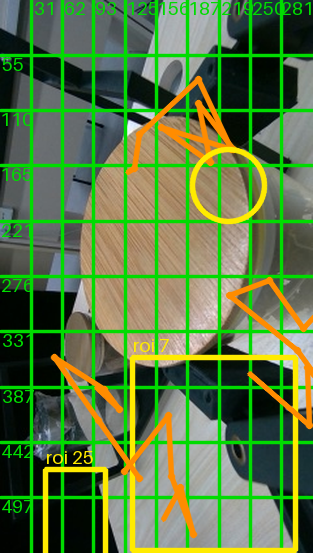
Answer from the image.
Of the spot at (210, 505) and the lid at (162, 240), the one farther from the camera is the spot at (210, 505).
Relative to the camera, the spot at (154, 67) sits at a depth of 37.4 centimetres.
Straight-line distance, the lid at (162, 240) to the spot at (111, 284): 2.3 centimetres.
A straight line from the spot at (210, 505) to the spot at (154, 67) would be 50.4 centimetres long.
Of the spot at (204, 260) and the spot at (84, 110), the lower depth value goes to the spot at (204, 260).
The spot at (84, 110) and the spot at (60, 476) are 152.8 centimetres apart.
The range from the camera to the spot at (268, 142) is 22.8 centimetres.
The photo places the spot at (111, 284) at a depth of 8.5 centimetres.
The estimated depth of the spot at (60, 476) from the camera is 82.4 centimetres.
